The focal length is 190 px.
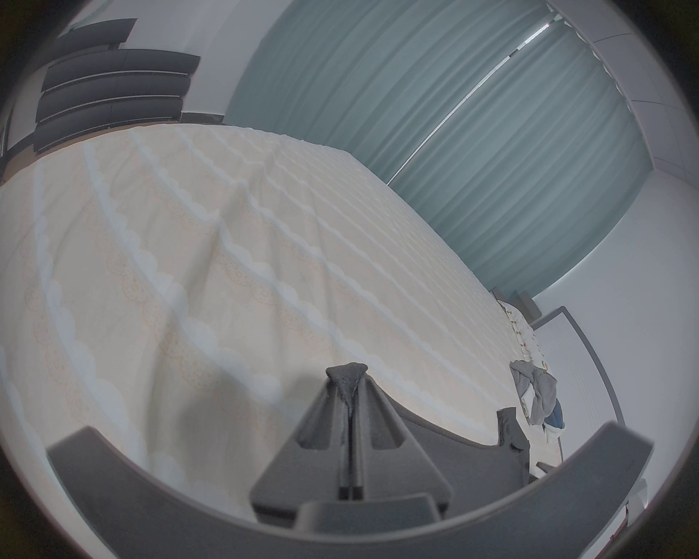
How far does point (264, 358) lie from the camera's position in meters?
0.120

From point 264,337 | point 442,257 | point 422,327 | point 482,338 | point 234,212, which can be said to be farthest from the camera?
point 442,257

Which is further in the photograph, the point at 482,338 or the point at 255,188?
the point at 482,338

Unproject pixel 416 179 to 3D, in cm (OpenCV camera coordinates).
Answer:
(47.2, -69.2, 118.0)

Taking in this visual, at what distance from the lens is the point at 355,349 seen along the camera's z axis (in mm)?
175

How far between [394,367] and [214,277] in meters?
0.192

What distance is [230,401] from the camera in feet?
0.296

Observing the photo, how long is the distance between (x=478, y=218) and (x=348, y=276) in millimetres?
1414

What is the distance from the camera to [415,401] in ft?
0.577

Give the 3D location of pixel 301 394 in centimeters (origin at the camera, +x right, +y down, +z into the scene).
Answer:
(-3.3, 8.2, 12.0)

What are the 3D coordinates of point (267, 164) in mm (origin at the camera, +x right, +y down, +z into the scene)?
(-149, -212, 298)

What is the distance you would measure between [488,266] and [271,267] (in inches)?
67.79

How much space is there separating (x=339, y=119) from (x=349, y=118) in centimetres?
7.5

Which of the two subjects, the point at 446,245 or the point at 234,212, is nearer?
the point at 234,212

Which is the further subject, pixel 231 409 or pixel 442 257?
pixel 442 257

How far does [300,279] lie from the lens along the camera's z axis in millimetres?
187

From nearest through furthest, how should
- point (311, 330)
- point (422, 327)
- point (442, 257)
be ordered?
point (311, 330)
point (422, 327)
point (442, 257)

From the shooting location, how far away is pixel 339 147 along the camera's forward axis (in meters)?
1.200

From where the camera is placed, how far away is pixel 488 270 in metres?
1.376

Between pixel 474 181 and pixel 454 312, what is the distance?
1.173 meters

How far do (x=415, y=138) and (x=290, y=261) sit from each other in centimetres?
134.9

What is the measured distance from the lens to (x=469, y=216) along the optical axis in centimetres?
119.6

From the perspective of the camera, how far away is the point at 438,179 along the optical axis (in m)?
1.138
